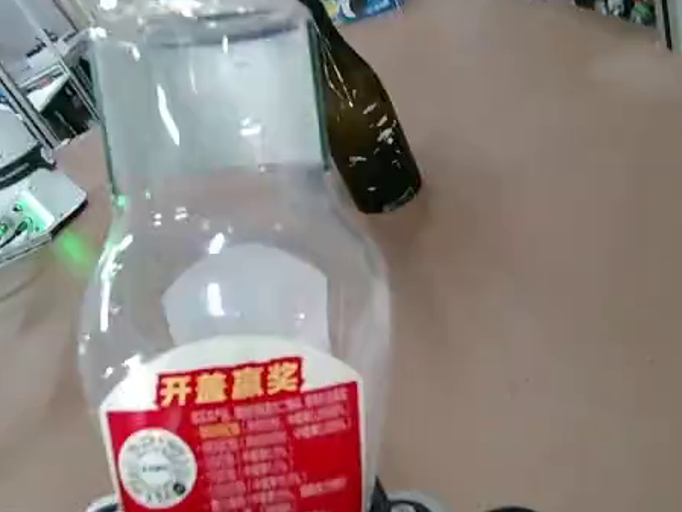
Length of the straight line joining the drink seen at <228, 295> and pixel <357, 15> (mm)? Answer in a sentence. Pixel <357, 15> lies at a distance from the drink seen at <228, 295> of about 1394 millimeters.
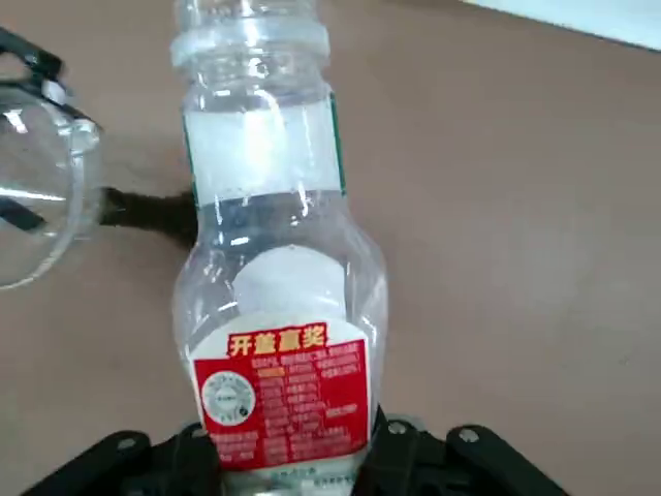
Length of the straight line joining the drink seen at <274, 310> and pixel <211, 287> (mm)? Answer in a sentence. Pixel <211, 287> lies at a distance from the drink seen at <274, 310> of about 19 millimeters.
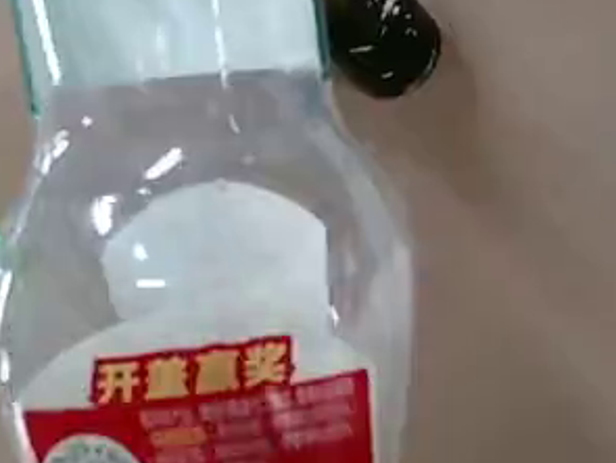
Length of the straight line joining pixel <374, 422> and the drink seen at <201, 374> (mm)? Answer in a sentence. The drink seen at <201, 374> lies at a distance from pixel <374, 422> of about 22 millimeters.
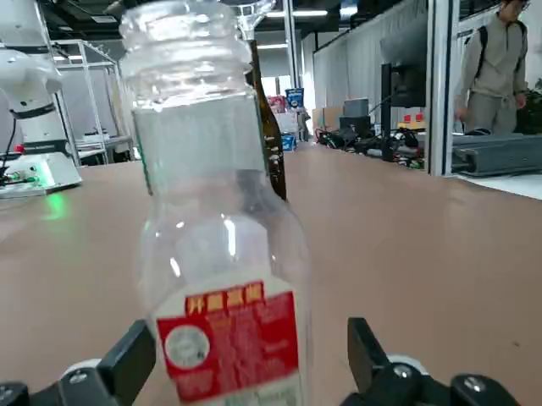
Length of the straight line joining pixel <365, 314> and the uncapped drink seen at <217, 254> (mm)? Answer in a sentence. The uncapped drink seen at <217, 254> lies at a distance from pixel <365, 314> of about 210 millimeters.
